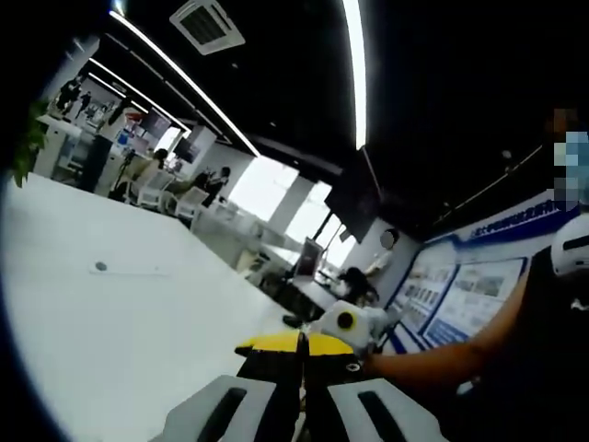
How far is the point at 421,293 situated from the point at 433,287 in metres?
0.315

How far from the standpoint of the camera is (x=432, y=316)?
5.914ft

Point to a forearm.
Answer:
(442, 354)

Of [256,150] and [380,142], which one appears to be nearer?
[380,142]

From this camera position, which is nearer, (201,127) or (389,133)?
(389,133)

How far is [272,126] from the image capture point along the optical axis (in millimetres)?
3626

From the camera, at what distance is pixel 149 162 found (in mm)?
1800

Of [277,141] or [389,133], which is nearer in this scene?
[389,133]

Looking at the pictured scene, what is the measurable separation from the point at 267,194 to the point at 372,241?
2821mm

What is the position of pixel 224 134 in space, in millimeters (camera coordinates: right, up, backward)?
(-2316, 2971, -4717)

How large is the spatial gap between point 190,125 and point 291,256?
548.1cm

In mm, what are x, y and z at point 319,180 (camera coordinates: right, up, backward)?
(386, 1426, -4740)

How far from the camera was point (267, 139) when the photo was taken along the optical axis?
4197 millimetres

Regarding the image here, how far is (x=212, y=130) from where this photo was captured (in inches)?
186.38

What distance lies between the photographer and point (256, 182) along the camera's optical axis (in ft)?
16.234

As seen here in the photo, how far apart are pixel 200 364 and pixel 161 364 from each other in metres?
0.091

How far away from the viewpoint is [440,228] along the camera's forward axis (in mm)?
3048

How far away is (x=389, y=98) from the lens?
162.7 cm
